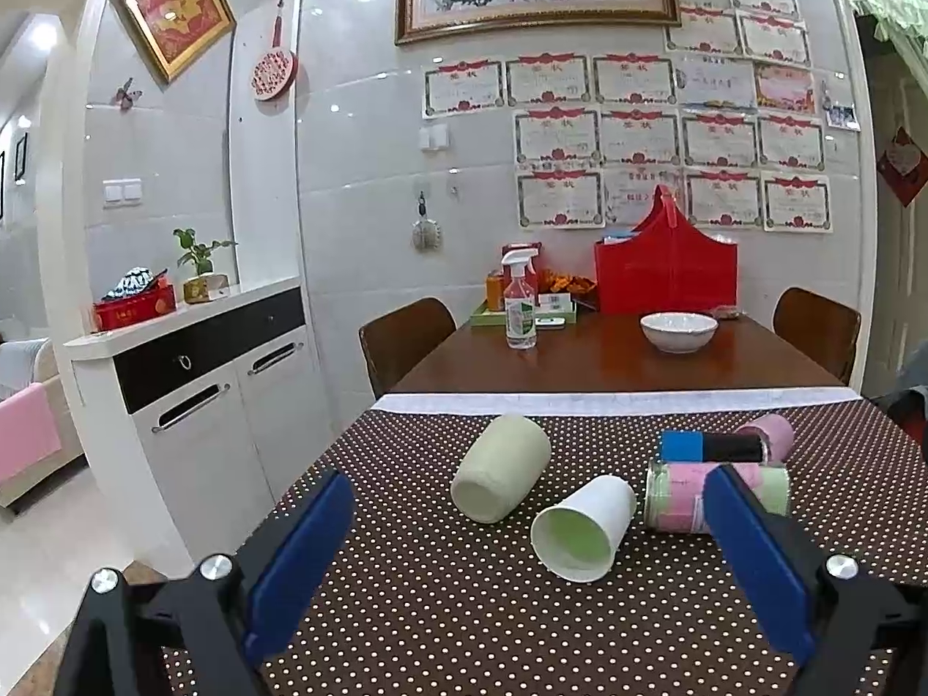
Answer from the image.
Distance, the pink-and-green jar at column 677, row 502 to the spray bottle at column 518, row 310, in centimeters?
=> 65.9 cm
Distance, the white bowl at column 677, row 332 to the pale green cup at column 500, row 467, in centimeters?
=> 57.7 cm
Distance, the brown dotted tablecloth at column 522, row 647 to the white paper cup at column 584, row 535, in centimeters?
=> 11.0 cm
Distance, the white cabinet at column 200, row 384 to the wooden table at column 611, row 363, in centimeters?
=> 106.3 cm
